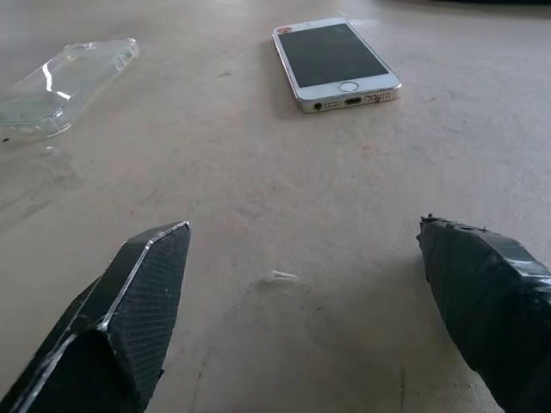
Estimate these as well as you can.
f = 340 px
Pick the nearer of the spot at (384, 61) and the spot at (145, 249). The spot at (145, 249) is nearer.
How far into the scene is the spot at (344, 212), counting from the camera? That's 12.6 cm.
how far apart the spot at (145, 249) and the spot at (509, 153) That's roughly 14.1 cm.
